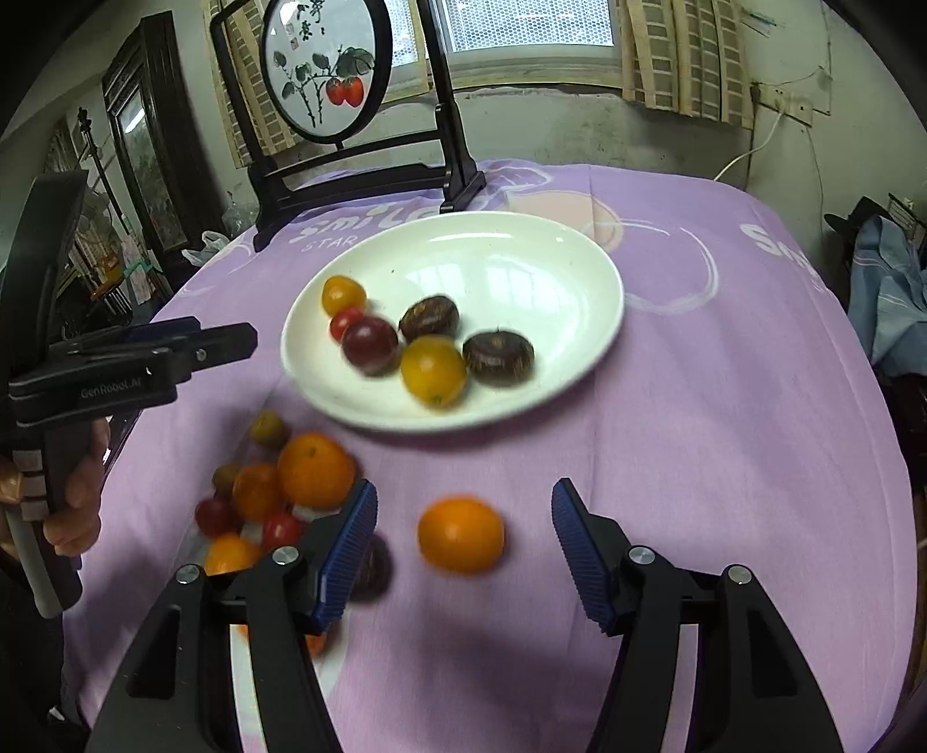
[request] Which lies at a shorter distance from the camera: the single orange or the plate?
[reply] single orange
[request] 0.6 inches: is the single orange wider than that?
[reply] yes
